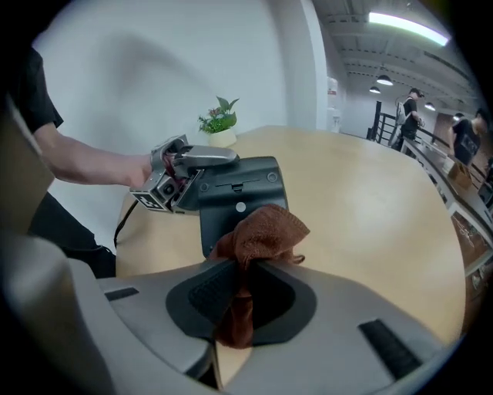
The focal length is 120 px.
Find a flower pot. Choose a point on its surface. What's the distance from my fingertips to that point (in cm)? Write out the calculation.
Where the fingertips would meet: pixel (237, 251), depth ≈ 10.7 cm
Flower pot: pixel (223, 139), depth ≈ 50.5 cm
Ahead = object depth - fingertip depth = 50.5 - 10.7 = 39.8 cm
Right of the fingertips ≈ -9.3 cm
Down from the fingertips ≈ -32.0 cm
Straight-line distance = √(ahead² + right² + down²) = √(39.8² + (-9.3)² + (-32.0)²) = 51.9 cm
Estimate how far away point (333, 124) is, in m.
1.36
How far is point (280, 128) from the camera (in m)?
0.69
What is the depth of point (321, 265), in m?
0.12
